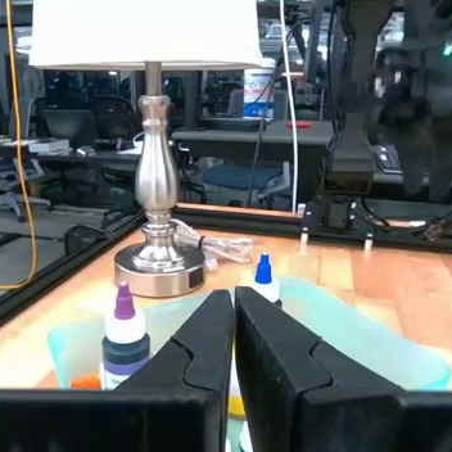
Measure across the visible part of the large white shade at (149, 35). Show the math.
Real size ≈ 26.2 cm
Endpoints: (34, 35), (257, 35)
Size in the image = 257 - 34 = 223 px
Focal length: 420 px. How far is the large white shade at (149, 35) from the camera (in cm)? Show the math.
Distance from the camera = focal length · real size / size in the image = 420 · 26.2 / 223 = 49.3 cm
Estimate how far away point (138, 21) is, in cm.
46.6
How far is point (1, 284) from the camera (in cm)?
208.6
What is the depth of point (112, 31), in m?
0.47
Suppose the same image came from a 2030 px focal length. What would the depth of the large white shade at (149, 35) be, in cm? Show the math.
Distance from the camera = focal length · real size / size in the image = 2030 · 26.2 / 223 = 238.5 cm
